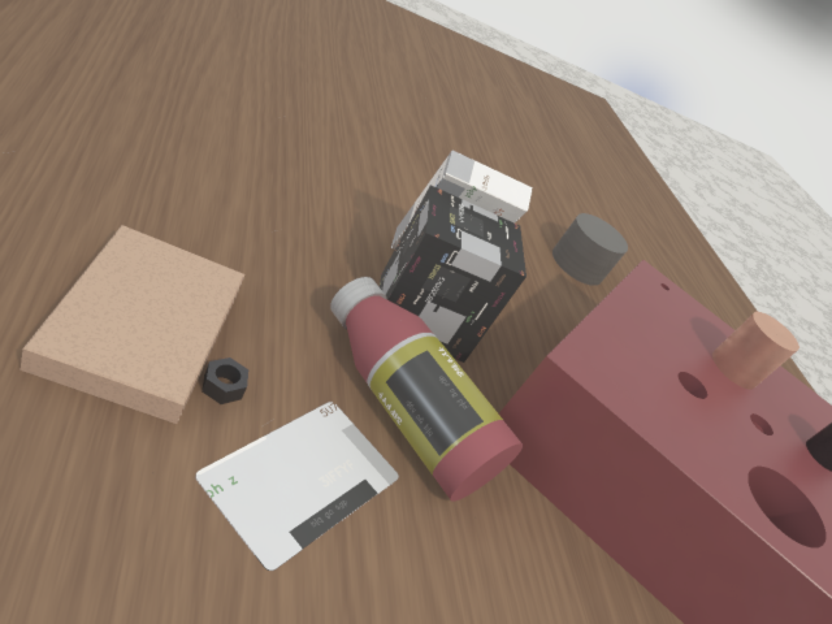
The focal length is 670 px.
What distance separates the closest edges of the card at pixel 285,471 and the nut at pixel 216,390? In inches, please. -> 1 inch
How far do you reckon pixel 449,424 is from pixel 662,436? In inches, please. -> 4 inches
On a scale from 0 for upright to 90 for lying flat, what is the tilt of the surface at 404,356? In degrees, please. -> 50 degrees
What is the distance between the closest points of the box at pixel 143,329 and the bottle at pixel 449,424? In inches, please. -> 2 inches
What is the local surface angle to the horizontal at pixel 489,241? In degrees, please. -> 0 degrees
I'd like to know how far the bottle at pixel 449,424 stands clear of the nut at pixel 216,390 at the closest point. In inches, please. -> 2 inches
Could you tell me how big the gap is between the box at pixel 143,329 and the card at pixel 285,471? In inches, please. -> 1 inch
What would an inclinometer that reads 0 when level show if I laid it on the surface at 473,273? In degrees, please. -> 90 degrees
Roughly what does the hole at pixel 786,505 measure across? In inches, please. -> 2 inches
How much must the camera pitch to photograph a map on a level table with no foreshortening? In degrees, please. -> 54 degrees
